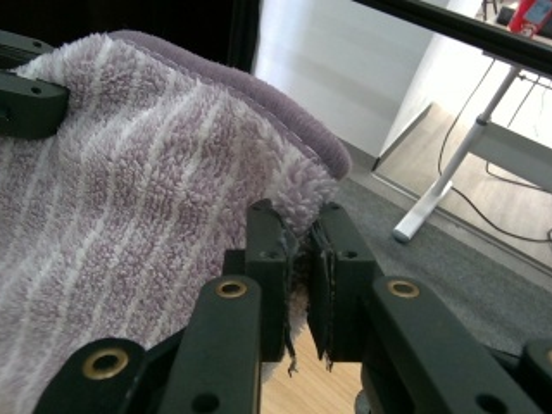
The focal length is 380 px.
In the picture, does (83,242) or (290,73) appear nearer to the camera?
(83,242)

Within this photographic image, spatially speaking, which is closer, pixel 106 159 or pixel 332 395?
pixel 106 159

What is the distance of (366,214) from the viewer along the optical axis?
4.921 ft

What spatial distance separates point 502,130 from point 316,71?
0.75 m

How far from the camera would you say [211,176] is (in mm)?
112

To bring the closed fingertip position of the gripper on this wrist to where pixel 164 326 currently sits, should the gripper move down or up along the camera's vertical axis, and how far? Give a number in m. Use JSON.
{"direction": "down", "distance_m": 0.035}

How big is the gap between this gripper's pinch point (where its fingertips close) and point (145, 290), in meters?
0.06

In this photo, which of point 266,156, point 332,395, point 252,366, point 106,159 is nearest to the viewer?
point 252,366

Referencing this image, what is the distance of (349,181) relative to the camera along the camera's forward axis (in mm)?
1626

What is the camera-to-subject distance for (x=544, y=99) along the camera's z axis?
1628 millimetres

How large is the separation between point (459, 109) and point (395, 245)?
1227mm

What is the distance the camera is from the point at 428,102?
206.5 cm

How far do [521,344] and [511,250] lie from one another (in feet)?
1.38

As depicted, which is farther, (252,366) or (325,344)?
(325,344)

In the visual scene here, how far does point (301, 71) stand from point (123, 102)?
63.97 inches

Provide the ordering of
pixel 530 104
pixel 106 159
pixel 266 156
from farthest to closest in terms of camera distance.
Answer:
pixel 530 104, pixel 106 159, pixel 266 156

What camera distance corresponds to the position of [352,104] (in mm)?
1598

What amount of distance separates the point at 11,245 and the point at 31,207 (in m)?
0.02

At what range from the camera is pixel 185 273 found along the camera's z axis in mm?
120

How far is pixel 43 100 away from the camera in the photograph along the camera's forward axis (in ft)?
0.41

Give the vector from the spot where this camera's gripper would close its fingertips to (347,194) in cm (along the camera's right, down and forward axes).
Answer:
(29.0, -6.0, 145.5)

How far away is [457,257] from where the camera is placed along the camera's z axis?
1.43m

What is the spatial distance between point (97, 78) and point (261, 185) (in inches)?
3.16

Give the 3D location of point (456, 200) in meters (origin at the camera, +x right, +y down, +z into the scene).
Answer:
(0.791, -0.027, 1.681)

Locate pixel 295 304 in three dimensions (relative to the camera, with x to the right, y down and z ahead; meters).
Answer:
(0.005, 0.024, 0.093)

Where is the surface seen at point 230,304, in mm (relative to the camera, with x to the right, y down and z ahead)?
(-8, 16, 63)

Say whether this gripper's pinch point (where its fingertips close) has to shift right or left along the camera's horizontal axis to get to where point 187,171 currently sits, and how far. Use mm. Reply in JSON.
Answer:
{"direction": "left", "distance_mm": 32}
